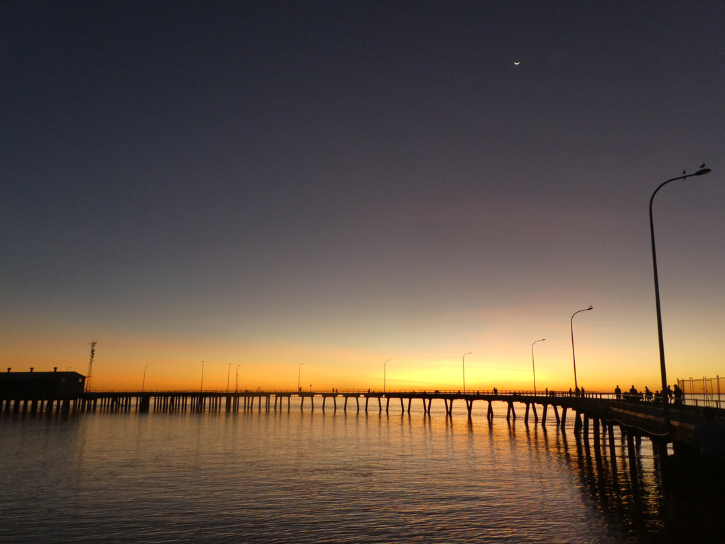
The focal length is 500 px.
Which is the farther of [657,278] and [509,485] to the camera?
[509,485]

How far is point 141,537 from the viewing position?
20333 millimetres

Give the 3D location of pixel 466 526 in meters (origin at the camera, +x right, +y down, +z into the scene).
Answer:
(4.60, 11.21, 22.12)

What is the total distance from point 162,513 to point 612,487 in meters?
25.8

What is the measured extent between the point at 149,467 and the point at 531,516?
94.6 ft

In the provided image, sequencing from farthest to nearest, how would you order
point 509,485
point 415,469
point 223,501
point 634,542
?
point 415,469, point 509,485, point 223,501, point 634,542

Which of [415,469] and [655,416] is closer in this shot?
[655,416]

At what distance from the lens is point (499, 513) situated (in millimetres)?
24531

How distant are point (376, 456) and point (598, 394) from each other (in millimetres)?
24636

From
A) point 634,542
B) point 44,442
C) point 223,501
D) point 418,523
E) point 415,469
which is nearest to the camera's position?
point 634,542

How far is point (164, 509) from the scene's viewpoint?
2513cm

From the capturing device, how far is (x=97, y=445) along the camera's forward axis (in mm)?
53816

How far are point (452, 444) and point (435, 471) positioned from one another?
2148cm

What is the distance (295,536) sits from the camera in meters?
20.7

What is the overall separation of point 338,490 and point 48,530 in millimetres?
15168

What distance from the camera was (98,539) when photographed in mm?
20082

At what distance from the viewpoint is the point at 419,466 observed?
131 ft

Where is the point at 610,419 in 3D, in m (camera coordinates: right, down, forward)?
(20.45, 12.12, 41.32)

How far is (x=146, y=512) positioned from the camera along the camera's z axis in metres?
24.3

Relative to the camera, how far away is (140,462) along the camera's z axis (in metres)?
41.4

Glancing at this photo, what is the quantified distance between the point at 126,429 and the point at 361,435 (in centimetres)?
3716

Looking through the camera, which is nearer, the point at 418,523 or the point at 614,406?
the point at 418,523

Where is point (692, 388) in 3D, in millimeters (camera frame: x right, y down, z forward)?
(24481, 8684, 37263)
